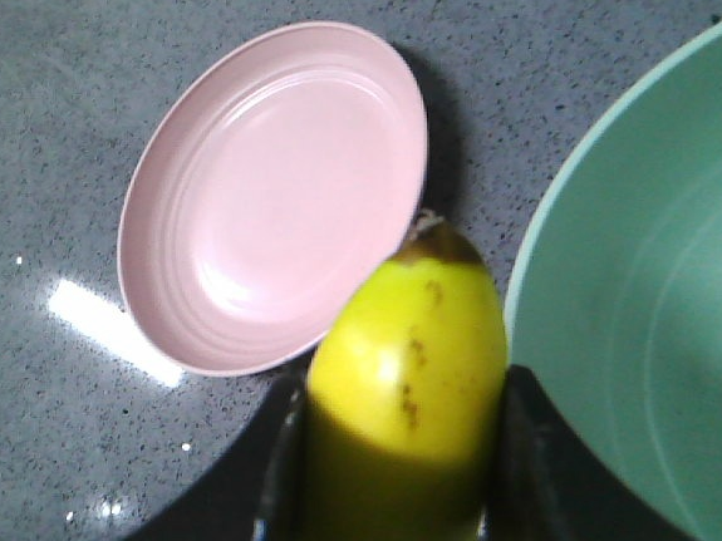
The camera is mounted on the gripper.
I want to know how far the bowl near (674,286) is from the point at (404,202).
4.8 inches.

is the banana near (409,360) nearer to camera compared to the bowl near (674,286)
Yes.

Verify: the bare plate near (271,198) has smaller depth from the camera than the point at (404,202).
No.

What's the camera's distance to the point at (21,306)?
16.9 inches.

